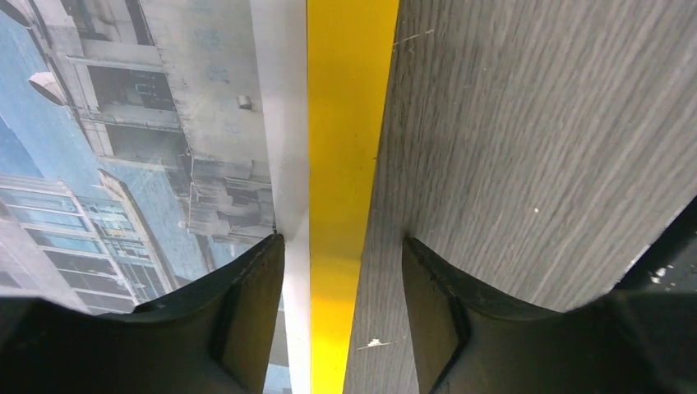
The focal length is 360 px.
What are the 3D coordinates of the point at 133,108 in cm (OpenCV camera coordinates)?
(-7.5, -3.2, 12.3)

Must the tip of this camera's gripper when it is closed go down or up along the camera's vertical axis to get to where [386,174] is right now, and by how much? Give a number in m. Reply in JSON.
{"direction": "up", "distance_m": 0.027}

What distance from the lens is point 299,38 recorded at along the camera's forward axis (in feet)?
0.32

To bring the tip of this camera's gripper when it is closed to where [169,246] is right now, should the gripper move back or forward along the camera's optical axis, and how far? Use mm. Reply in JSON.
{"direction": "forward", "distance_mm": 24}

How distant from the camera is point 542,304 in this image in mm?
169

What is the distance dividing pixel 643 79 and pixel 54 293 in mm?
305

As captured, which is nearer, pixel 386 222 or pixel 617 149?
pixel 617 149

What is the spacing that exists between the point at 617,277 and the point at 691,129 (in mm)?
73

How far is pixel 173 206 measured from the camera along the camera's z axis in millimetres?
154

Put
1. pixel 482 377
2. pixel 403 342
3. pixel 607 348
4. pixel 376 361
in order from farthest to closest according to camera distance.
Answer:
pixel 376 361, pixel 403 342, pixel 482 377, pixel 607 348

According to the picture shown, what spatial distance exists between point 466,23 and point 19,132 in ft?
0.55

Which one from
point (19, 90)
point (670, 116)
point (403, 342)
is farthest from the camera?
point (403, 342)

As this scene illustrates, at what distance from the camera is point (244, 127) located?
0.12m

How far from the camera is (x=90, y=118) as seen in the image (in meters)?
0.13

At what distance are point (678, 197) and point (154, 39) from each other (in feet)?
0.58

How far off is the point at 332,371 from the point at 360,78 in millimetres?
177

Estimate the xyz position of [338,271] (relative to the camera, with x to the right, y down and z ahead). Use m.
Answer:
(-0.004, 0.031, 0.151)

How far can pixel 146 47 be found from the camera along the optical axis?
0.11 m

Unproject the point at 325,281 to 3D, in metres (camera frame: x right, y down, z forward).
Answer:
(-0.010, 0.036, 0.156)

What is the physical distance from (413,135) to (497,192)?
0.04m

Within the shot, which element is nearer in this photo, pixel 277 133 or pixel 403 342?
pixel 277 133

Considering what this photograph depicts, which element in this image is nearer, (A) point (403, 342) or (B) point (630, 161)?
(B) point (630, 161)

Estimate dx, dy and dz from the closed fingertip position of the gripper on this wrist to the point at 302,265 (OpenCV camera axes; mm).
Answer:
(-19, 13, 16)

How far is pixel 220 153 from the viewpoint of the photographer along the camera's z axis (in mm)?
131

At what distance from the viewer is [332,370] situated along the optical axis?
21.0cm

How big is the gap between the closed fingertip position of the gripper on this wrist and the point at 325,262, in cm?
1.1

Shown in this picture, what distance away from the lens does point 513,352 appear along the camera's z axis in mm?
51
